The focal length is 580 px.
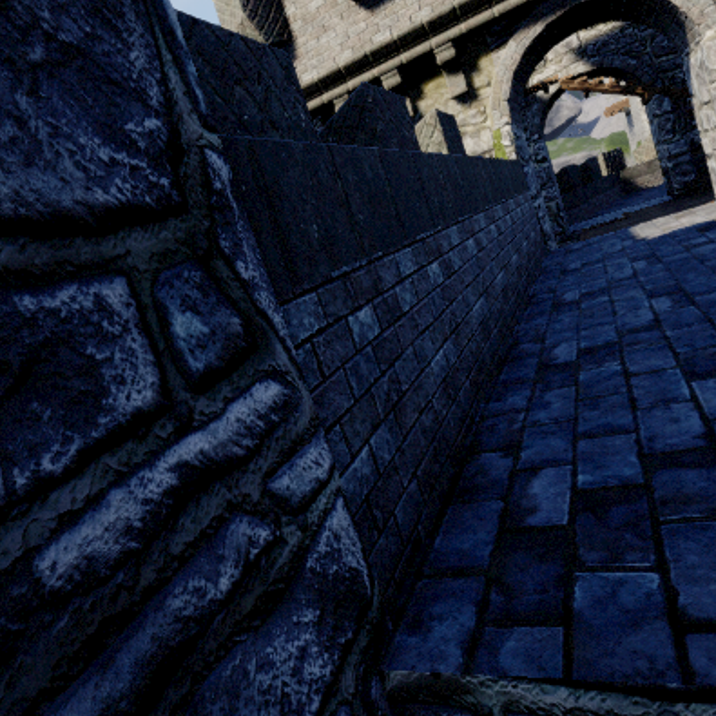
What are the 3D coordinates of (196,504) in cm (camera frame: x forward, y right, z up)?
(124, -36, -32)

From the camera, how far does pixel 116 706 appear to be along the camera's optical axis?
0.96 metres

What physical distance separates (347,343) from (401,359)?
21.9 inches

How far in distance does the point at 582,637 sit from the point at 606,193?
25072 mm

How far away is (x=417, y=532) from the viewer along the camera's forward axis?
2.43m

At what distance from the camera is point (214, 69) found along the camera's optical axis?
300 cm

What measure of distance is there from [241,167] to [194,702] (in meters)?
1.45

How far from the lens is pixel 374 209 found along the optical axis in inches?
113

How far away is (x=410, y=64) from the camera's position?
10.4 m

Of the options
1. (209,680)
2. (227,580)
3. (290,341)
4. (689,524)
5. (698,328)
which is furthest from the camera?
(698,328)

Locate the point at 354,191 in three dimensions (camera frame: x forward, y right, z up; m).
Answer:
(2.66, -0.03, 0.77)

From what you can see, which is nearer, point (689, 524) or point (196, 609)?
point (196, 609)

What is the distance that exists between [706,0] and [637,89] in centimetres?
713

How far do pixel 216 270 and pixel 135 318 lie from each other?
0.35 meters

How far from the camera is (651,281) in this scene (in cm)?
577

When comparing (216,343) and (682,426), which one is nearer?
(216,343)

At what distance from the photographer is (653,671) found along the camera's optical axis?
156 cm

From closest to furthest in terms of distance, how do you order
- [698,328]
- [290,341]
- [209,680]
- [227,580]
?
[209,680] < [227,580] < [290,341] < [698,328]

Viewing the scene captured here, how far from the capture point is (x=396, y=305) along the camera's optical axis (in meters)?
2.83

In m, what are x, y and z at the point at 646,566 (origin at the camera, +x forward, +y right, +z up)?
(1.93, 0.87, -0.64)

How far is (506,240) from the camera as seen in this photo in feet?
21.7

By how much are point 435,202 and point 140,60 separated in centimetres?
288
